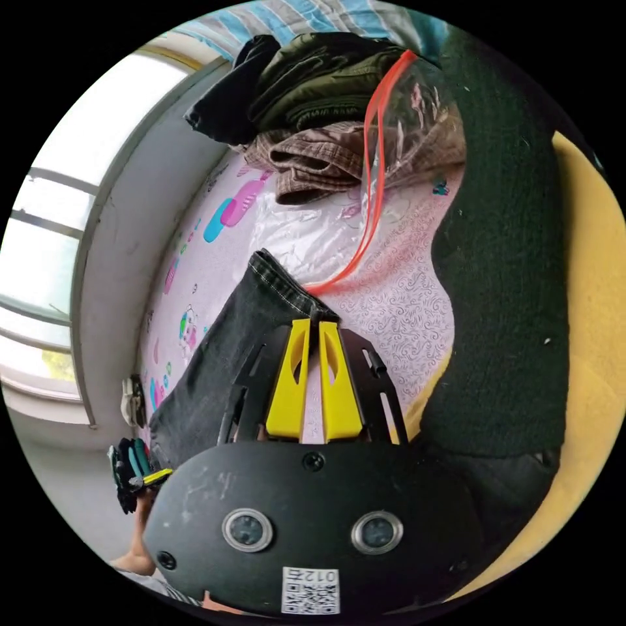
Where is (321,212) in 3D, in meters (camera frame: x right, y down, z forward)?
(0.012, -0.184, 0.288)

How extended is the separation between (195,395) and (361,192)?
1.769 feet

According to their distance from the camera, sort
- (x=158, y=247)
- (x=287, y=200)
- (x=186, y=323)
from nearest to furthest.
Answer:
(x=287, y=200)
(x=186, y=323)
(x=158, y=247)

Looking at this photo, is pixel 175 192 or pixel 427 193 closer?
pixel 427 193

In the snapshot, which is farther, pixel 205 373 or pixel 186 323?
pixel 186 323

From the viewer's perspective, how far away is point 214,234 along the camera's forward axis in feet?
1.624

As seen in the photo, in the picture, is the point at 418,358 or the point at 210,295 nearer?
the point at 418,358

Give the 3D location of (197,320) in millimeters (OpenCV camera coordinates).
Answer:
(-322, 3, 447)

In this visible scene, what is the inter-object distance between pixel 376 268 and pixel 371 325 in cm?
7.5

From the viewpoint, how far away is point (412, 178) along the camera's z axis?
0.629ft

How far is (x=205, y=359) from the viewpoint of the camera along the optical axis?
37.4 centimetres

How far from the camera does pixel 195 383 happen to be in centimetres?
38.8

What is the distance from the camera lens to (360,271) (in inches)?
9.42

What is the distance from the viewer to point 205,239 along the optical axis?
0.527 metres

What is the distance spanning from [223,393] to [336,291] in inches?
11.56

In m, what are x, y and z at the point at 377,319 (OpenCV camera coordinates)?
(0.076, 0.001, 0.217)

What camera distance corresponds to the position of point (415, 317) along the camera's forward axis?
19.6 cm

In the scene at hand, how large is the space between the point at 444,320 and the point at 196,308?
1.841ft

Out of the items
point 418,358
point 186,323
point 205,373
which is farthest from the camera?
point 186,323

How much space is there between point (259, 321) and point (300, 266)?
4.37 inches

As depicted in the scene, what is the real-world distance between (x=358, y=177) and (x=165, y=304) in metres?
0.862

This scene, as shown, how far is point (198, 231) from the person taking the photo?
59.3 centimetres

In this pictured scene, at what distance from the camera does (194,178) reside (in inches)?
29.07
